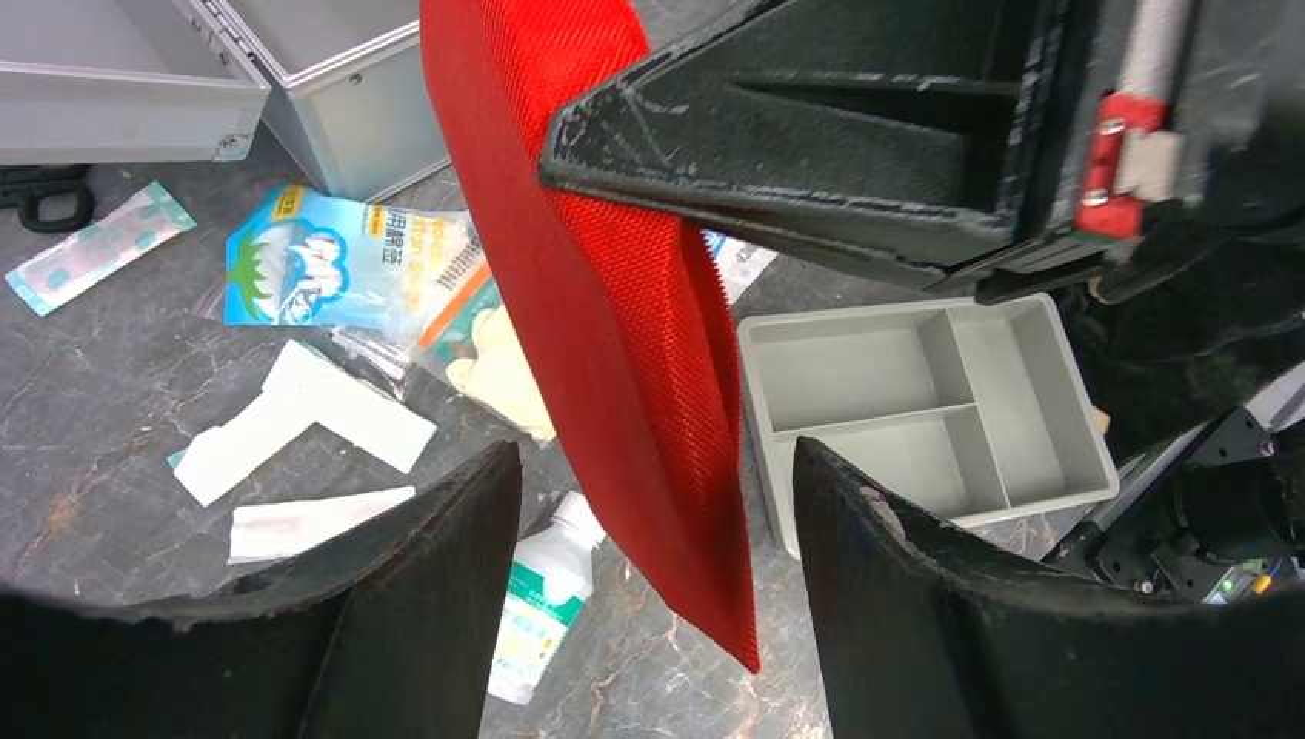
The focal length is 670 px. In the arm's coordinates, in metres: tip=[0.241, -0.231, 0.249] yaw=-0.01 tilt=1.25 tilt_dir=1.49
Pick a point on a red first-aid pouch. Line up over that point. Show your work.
Red first-aid pouch: pixel (605, 273)
Spot straight below the gripper: (654, 454)
Offset right in the image ≈ -0.016 m
Offset up in the image ≈ 0.027 m
Image right, in the arm's axes = (cos(yaw), sin(yaw)) = (cos(-0.01), sin(-0.01)) = (1.000, -0.010)
Image up, in the arm's axes = (-sin(yaw), cos(yaw)) = (0.010, 1.000)
Move = offset right · image right + offset up · image up = -0.016 · (1.000, -0.010) + 0.027 · (0.010, 1.000) = (-0.016, 0.027) m
Target = tip + move = (0.241, -0.231) + (-0.016, 0.027) = (0.225, -0.204) m
Length of the move = √((-0.016)² + 0.027²) = 0.031 m
Lined up before the move (within 0.02 m)? 0.031 ≥ 0.02, so no
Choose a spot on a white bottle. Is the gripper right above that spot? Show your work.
White bottle: pixel (550, 585)
Spot straight below the gripper: (654, 454)
Offset right in the image ≈ -0.013 m
Offset up in the image ≈ -0.019 m
Image right, in the arm's axes = (cos(yaw), sin(yaw)) = (cos(-0.01), sin(-0.01)) = (1.000, -0.010)
Image up, in the arm's axes = (-sin(yaw), cos(yaw)) = (0.010, 1.000)
Move = offset right · image right + offset up · image up = -0.013 · (1.000, -0.010) + (-0.019) · (0.010, 1.000) = (-0.013, -0.019) m
Target = tip + move = (0.241, -0.231) + (-0.013, -0.019) = (0.228, -0.250) m
Length of the move = √((-0.013)² + (-0.019)²) = 0.023 m
Lined up (within 0.02 m)? 0.023 ≥ 0.02, so no
